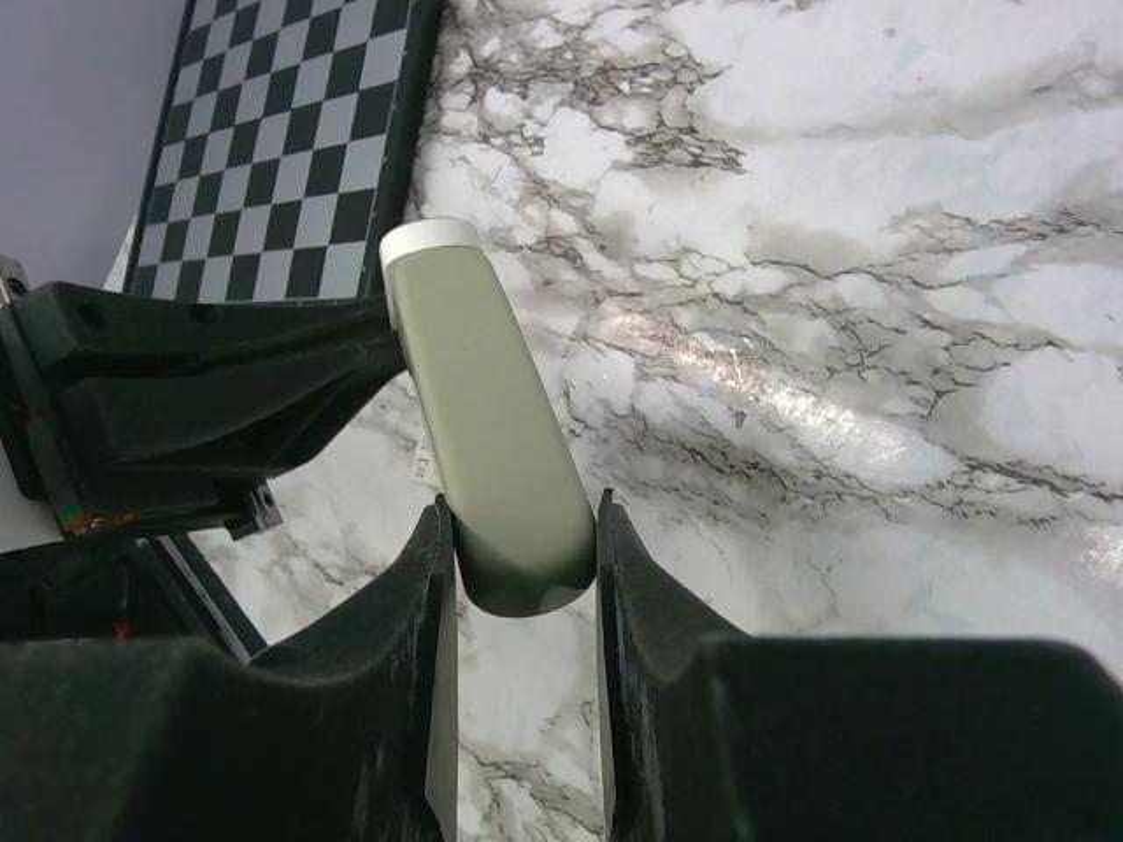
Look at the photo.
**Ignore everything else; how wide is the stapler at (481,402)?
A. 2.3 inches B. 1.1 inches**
B.

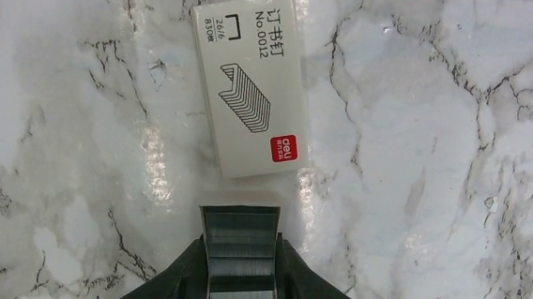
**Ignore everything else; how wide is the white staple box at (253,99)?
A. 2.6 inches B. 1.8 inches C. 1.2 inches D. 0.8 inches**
C.

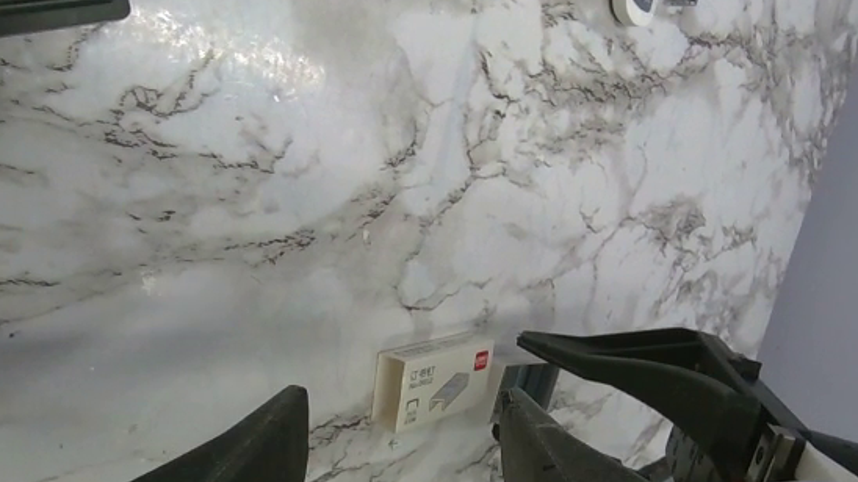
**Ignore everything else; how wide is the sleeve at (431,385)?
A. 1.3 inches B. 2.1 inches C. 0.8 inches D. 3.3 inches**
A.

